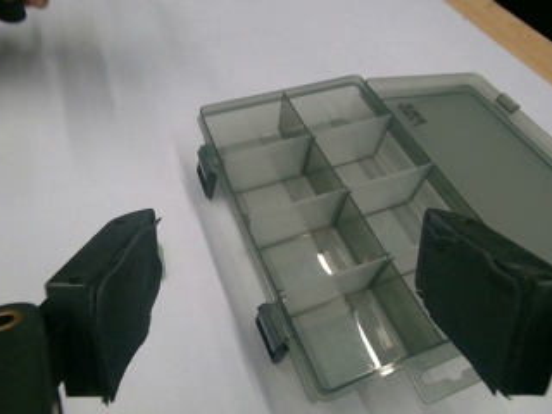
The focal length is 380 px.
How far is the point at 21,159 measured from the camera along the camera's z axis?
0.272 meters

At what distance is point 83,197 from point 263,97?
0.483 feet

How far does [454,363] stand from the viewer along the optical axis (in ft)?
0.600

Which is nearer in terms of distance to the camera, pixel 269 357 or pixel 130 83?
pixel 269 357

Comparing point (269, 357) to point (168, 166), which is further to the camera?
point (168, 166)

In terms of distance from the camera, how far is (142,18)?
390mm

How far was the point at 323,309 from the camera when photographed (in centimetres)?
22.6

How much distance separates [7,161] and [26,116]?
1.93 inches

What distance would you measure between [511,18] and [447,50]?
0.147m

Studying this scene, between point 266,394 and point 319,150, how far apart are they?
148 mm

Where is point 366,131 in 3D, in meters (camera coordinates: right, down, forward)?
(0.064, -0.054, 0.272)

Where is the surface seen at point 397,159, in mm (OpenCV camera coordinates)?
(95, -37, 301)

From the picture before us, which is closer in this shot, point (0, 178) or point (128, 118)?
point (0, 178)

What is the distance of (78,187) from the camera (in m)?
0.262

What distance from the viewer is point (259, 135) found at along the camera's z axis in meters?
0.301

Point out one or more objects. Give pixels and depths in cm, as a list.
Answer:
- box [321,233]: 25.6 cm

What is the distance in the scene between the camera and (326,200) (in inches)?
9.00

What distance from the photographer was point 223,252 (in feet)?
0.800
